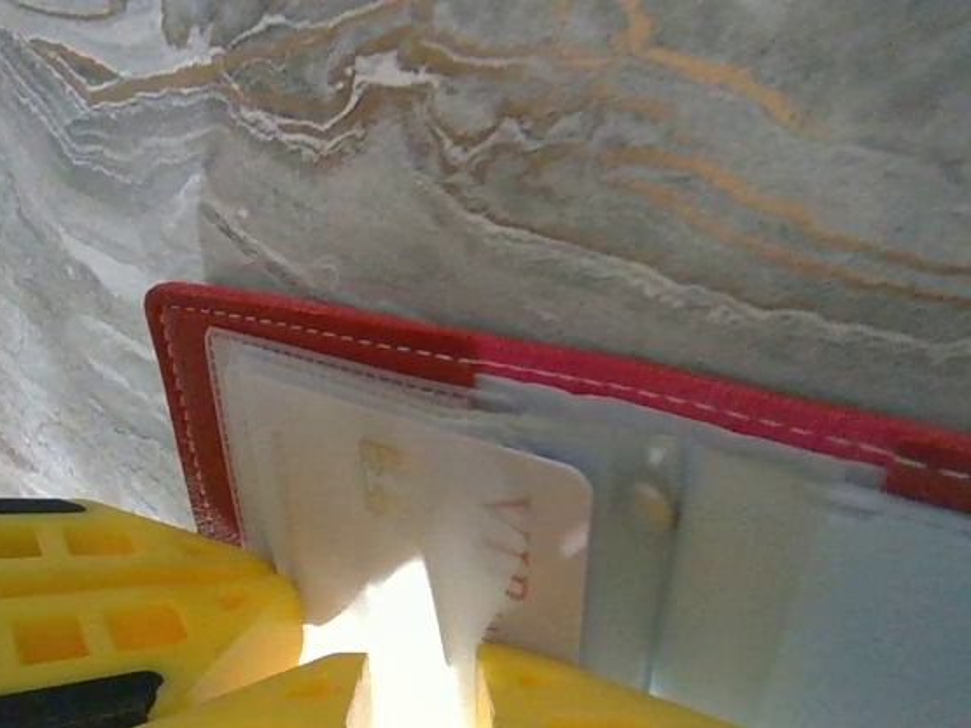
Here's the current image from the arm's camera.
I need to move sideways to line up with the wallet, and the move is 1.3in right.
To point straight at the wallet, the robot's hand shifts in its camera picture up.
